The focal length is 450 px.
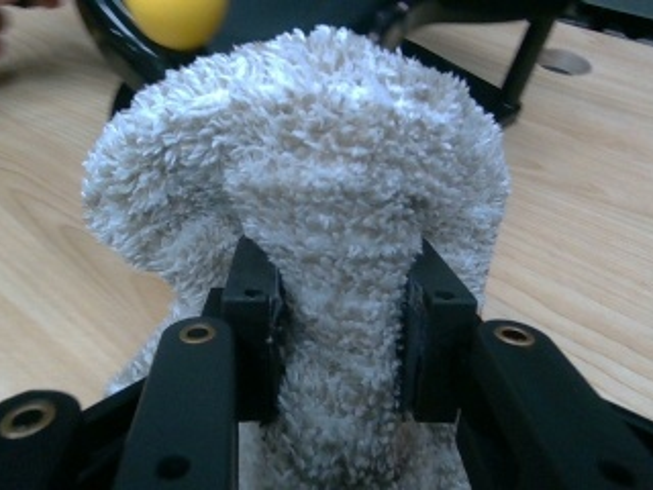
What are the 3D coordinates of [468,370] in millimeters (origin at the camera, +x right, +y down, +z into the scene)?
(23, 21, 76)

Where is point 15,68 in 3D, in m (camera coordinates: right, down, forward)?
(-0.257, -0.146, 0.340)

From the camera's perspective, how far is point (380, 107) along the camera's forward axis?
3.43 inches

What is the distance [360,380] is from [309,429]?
1.3cm

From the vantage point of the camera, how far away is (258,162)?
0.291ft

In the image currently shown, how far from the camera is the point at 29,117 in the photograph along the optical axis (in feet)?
0.98

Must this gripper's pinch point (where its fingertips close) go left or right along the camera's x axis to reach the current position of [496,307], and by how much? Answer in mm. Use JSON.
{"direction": "right", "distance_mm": 88}

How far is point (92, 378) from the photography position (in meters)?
0.19

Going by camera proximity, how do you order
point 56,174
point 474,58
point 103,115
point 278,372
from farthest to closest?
point 474,58, point 103,115, point 56,174, point 278,372

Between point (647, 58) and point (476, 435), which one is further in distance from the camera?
point (647, 58)

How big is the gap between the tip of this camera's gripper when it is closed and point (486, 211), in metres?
0.05

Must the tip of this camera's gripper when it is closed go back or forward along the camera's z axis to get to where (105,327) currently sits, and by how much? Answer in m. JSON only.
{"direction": "forward", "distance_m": 0.090}

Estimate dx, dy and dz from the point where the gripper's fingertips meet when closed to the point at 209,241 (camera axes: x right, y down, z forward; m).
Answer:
(-0.027, -0.007, -0.006)

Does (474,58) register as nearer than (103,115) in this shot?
No

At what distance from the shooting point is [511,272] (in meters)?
0.25

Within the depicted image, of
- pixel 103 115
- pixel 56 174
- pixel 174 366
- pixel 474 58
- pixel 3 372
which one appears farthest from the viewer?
pixel 474 58

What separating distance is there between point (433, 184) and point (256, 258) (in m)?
0.04

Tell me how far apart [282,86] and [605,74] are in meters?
0.42

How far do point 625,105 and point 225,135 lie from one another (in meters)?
0.39

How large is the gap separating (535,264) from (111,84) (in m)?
0.33

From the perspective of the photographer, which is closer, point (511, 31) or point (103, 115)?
point (103, 115)

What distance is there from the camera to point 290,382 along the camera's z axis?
8.6cm

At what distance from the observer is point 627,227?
11.06 inches

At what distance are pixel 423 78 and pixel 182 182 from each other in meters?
0.06

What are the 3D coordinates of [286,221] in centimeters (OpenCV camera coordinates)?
(-0.8, -0.5, 8.9)

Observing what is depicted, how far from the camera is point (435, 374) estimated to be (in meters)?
0.08

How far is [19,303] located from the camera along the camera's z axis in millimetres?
205
